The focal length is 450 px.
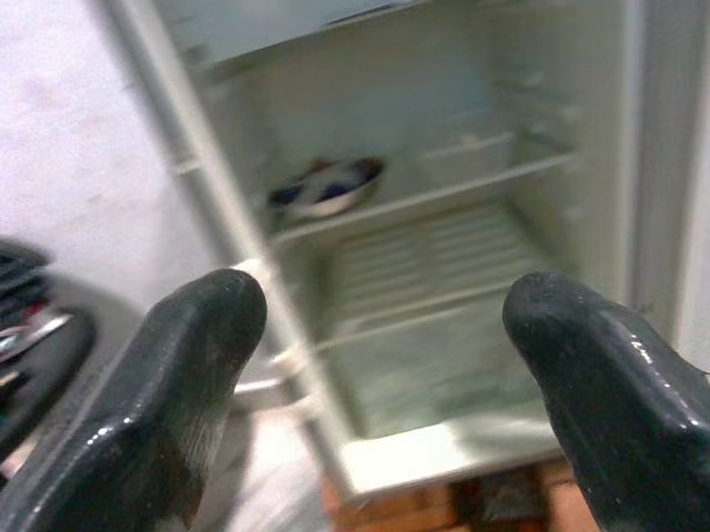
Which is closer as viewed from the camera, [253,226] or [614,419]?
[614,419]

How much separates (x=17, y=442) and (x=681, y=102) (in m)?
0.972

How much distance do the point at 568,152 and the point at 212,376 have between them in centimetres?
54.4

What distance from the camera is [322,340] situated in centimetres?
61.3

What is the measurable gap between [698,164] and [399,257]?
17.53 inches

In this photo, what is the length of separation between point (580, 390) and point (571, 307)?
0.014 metres

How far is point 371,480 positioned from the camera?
0.675 metres

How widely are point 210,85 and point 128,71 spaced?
0.387 ft

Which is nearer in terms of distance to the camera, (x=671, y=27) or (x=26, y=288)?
(x=671, y=27)

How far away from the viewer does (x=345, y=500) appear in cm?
66.7

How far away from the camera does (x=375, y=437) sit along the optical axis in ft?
2.386

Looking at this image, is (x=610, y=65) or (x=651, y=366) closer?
(x=651, y=366)

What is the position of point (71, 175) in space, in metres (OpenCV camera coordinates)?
(-0.547, -0.167, 0.857)

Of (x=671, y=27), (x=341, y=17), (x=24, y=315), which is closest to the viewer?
(x=671, y=27)

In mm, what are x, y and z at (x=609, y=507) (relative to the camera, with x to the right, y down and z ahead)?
(40, 38, 69)

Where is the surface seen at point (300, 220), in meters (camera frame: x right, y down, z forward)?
(-0.069, -0.052, 0.547)

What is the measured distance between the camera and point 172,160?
0.394m

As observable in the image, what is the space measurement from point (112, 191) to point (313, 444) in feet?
2.084

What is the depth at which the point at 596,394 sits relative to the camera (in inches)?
2.75

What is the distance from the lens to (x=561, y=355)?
7.9 cm

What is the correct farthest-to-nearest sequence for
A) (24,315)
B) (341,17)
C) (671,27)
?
(24,315) → (341,17) → (671,27)

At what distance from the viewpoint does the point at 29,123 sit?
0.804 meters

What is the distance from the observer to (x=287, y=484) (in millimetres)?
946
